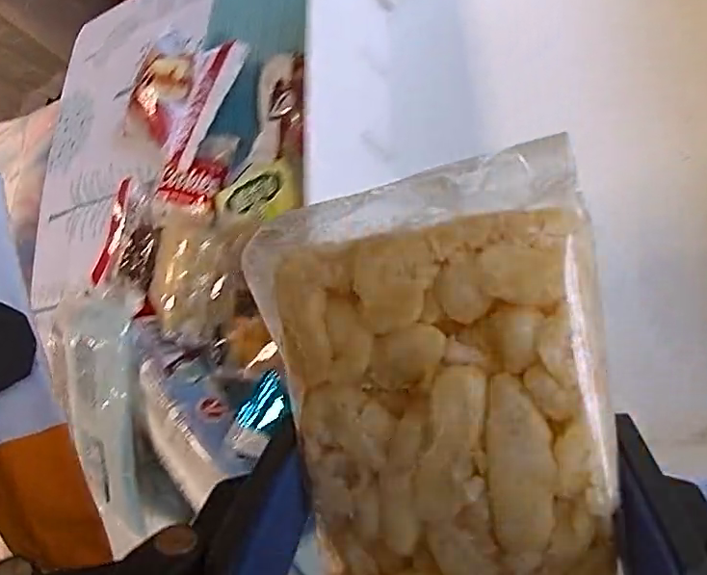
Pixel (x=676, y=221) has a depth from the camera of 0.269 m.
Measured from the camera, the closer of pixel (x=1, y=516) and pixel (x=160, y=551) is pixel (x=160, y=551).
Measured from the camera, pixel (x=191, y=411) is 0.321 m away.
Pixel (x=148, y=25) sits 0.498 m from the camera.
